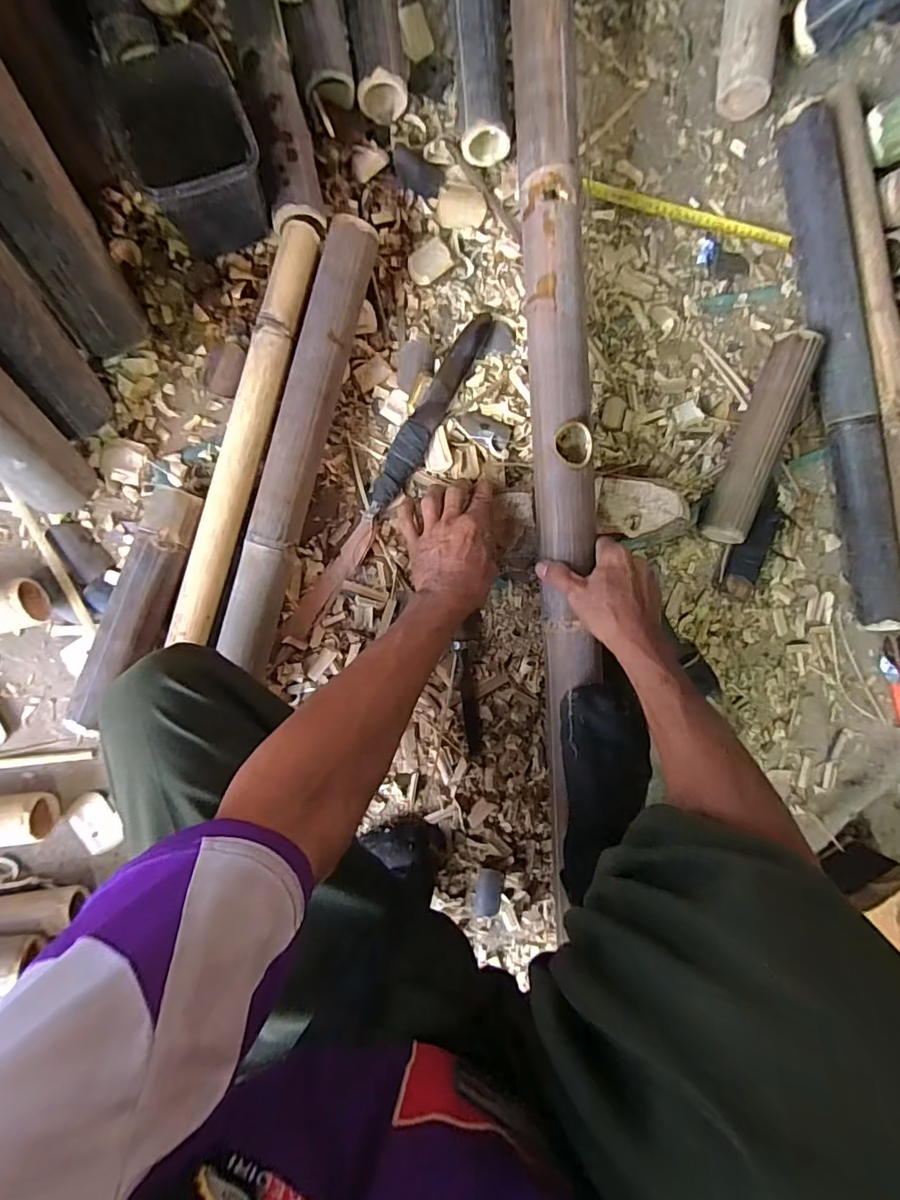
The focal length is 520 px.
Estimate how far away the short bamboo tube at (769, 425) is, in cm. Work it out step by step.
Endpoints: (804, 329), (717, 543)
Physical span ≈ 29.3 cm
Span in the image = sqrt((804 - 717)^2 + (543 - 329)^2) = 231 px
Depth = focal length * physical span / span in the image = 520 * 29.3 / 231 = 66.0 cm
